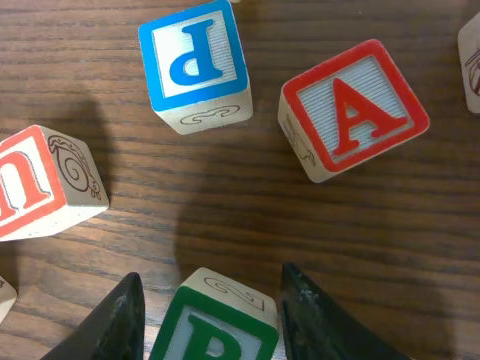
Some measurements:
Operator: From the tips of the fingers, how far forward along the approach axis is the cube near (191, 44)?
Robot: The gripper's remaining advance to be level with the cube near (191, 44) is 0.033 m.
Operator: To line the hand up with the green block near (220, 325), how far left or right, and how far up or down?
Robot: Lining up the fingers on the green block near (220, 325) means moving them 0.005 m to the right and 0.001 m down.
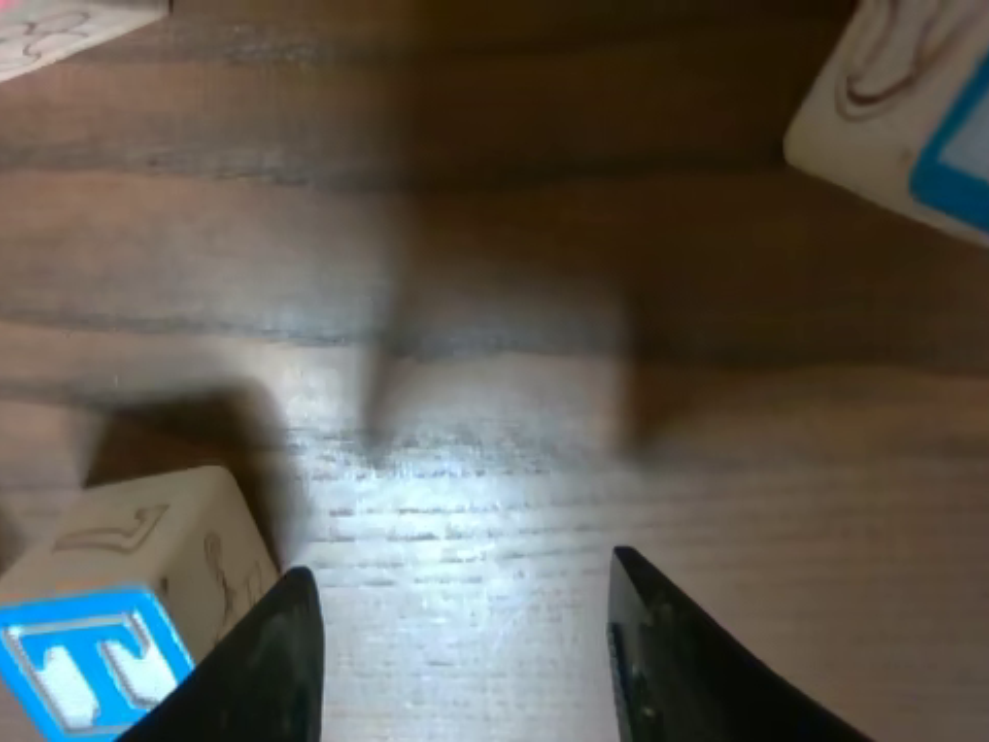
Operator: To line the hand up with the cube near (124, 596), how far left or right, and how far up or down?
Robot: Lining up the fingers on the cube near (124, 596) means moving them 0.043 m to the left and 0.006 m up.
